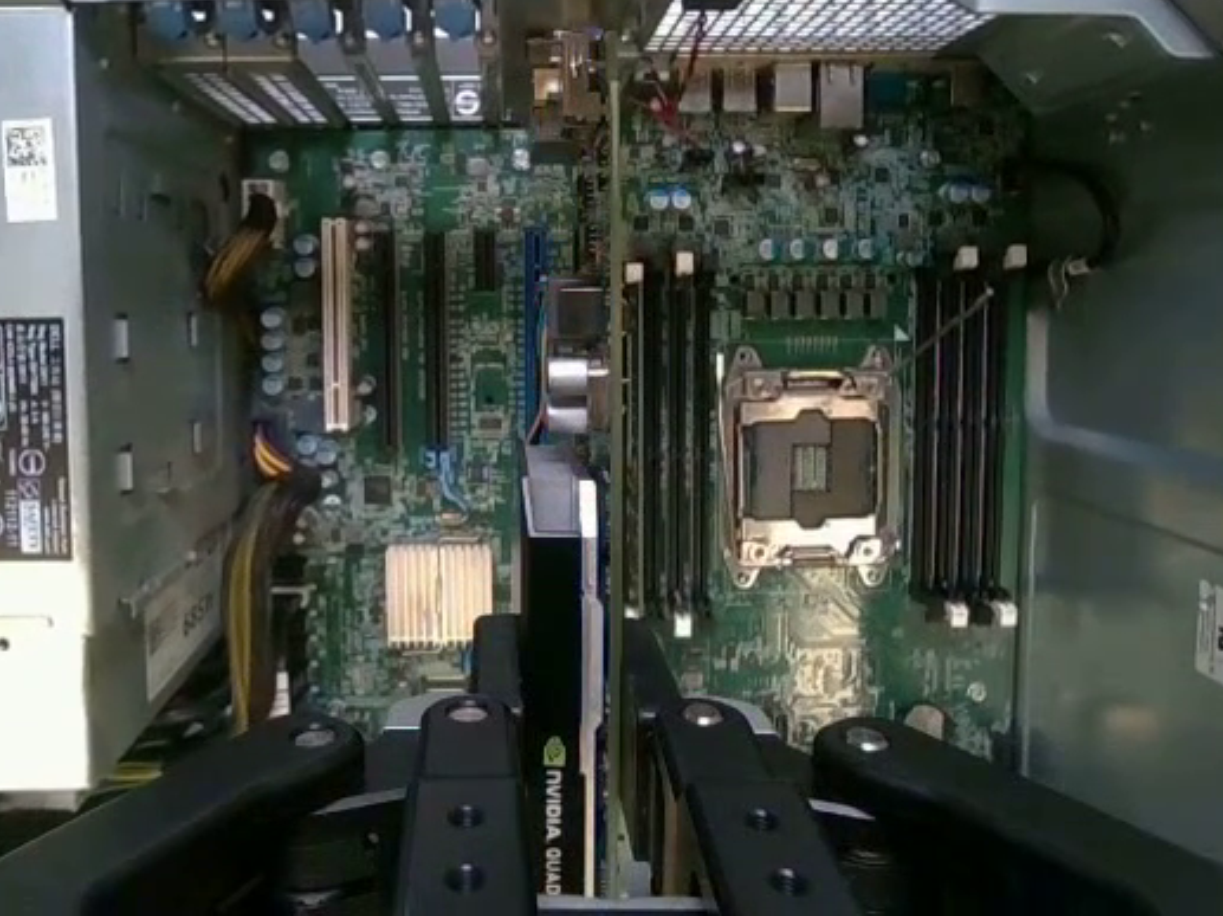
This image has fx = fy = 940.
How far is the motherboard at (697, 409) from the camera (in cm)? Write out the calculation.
Real size ≈ 32.2 cm
Edge pixels: (251, 409), (1018, 409)
Size in pixels = 1018 - 251 = 767 px
Depth = focal length × real size / size in pixels = 940 × 32.2 / 767 = 39.5 cm
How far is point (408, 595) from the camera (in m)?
0.39
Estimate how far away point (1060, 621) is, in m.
0.37
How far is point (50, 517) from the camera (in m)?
0.25
